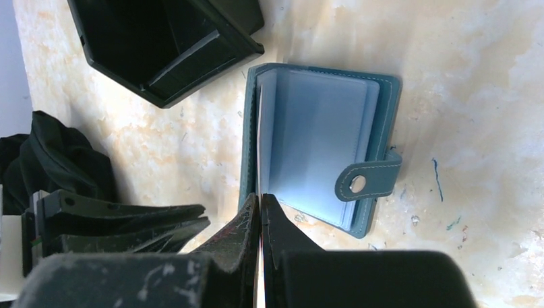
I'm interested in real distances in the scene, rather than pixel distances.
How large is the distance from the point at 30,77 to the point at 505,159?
29.10 inches

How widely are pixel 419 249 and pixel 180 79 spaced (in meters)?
0.199

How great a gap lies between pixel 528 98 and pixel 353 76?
0.081 meters

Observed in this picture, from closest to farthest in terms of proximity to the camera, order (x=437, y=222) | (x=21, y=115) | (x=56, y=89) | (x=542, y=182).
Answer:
(x=542, y=182) → (x=437, y=222) → (x=56, y=89) → (x=21, y=115)

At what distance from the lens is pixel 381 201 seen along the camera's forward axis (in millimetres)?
182

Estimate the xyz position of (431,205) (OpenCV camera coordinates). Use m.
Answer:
(0.090, 0.029, 0.164)

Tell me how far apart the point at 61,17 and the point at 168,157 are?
0.292 meters

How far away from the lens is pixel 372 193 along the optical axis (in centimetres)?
16.0

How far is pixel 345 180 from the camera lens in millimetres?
144

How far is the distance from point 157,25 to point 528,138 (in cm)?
27.3

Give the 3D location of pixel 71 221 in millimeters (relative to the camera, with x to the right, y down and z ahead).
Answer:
(-144, 48, 207)

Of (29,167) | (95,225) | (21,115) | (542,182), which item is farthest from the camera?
(21,115)

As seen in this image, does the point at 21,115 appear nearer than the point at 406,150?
No

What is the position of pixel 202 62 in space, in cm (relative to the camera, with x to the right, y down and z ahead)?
(-4.7, -6.2, 19.7)

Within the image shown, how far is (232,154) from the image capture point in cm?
25.6

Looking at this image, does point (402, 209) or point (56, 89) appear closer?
point (402, 209)

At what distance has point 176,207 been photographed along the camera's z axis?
0.263 m

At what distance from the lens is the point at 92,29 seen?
8.57 inches

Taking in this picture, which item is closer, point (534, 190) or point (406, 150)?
point (534, 190)

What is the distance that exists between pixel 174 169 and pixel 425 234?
250 millimetres

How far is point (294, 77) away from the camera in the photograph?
0.180 metres

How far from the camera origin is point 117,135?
1.266 ft

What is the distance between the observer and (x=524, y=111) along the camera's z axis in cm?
13.1
